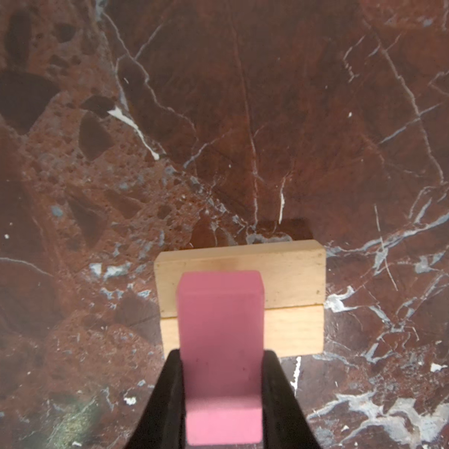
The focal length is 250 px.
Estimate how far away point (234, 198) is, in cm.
11.8
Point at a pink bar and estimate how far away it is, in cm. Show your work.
Position in the image: (221, 298)
Opposite edges: (181, 358), (262, 357)
Apparent size = sqrt((262 - 181)^2 + (358 - 357)^2) = 81 px
True size ≈ 2.7 cm
Depth = focal length * true size / apparent size = 250 * 2.7 / 81 = 8.3 cm
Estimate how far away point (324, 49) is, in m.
0.106
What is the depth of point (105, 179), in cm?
11.4
